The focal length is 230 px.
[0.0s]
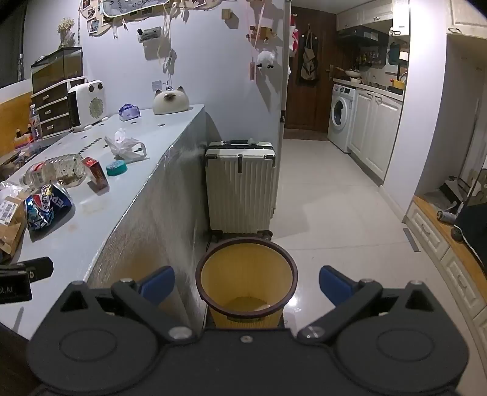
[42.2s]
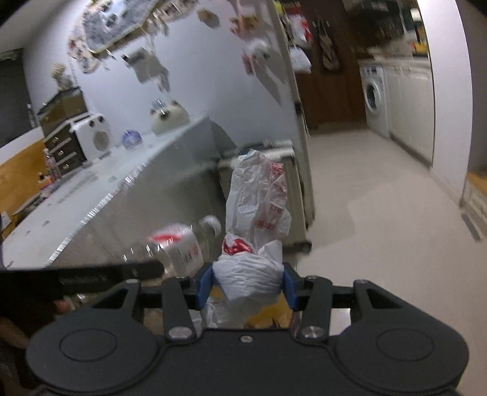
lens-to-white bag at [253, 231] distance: 14.6 cm.
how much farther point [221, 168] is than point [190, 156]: 18.8 cm.
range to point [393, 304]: 6.6 cm.
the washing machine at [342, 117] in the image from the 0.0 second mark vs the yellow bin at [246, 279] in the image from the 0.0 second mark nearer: The yellow bin.
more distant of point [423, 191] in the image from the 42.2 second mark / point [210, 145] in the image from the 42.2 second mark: Point [423, 191] in the image from the 42.2 second mark.
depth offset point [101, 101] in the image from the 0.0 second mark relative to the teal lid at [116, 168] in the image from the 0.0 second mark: 46.0 cm.
